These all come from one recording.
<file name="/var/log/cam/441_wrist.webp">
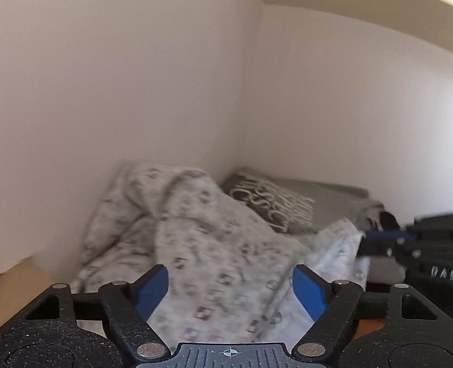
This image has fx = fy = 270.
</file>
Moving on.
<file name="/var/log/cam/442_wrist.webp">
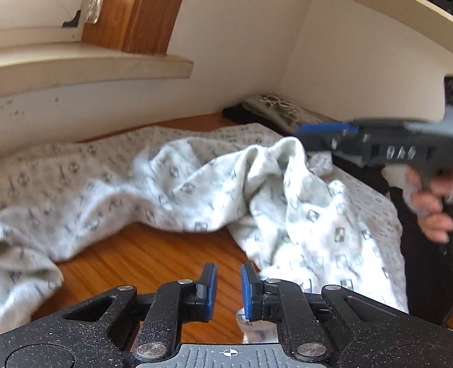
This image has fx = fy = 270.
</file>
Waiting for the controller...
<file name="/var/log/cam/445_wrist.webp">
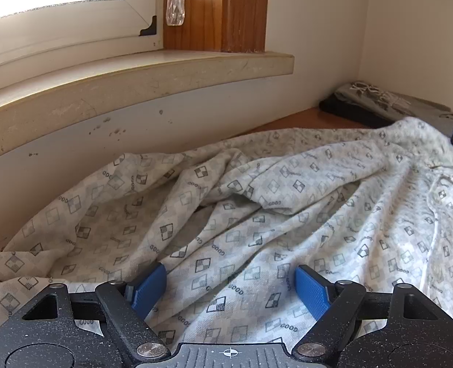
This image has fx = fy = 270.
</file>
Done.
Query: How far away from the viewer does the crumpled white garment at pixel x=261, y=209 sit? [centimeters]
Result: 19.2
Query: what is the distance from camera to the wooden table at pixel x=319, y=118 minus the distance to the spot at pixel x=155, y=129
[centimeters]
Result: 21.9
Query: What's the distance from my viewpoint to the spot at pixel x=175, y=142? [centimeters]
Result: 28.0
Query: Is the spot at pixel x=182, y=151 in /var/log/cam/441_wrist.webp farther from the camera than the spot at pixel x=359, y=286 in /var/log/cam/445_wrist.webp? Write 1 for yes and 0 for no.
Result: 1
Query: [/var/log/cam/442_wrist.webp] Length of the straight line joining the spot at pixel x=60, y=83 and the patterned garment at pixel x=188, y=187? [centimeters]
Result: 16.0
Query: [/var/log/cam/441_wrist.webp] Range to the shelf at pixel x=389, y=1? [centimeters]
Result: 32.9
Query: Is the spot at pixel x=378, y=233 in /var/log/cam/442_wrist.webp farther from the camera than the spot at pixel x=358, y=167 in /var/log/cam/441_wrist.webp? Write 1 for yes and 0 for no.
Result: 0
